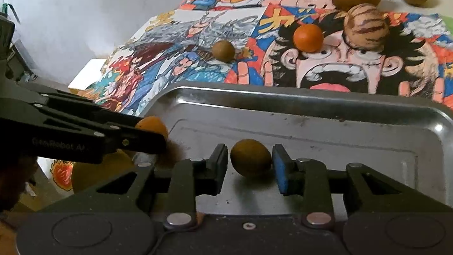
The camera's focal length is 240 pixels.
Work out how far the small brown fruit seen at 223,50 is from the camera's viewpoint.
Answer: Somewhere near 0.275 m.
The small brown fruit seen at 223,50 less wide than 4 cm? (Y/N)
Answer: Y
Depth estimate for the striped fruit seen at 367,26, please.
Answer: It's 0.213 m away.
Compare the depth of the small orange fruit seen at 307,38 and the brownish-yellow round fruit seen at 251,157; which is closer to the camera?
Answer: It looks like the brownish-yellow round fruit is nearer.
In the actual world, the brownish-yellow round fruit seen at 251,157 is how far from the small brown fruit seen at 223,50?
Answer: About 0.161 m, straight-line.
